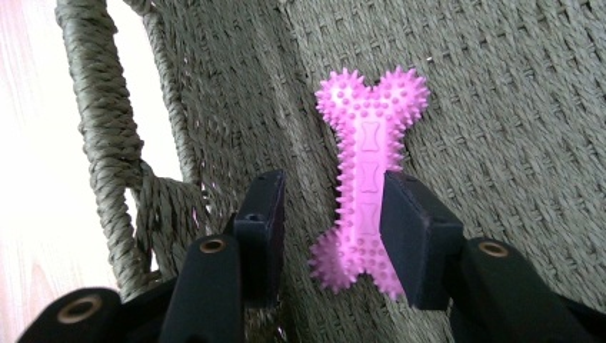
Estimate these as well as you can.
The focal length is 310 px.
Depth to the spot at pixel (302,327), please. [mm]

181 mm.

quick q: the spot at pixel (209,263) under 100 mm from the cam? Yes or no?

Yes.

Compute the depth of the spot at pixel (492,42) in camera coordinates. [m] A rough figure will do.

0.18 m.

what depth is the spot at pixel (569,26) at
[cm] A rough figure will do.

17 cm.

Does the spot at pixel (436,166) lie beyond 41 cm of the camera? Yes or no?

No.

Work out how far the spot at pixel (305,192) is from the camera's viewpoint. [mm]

188 mm.

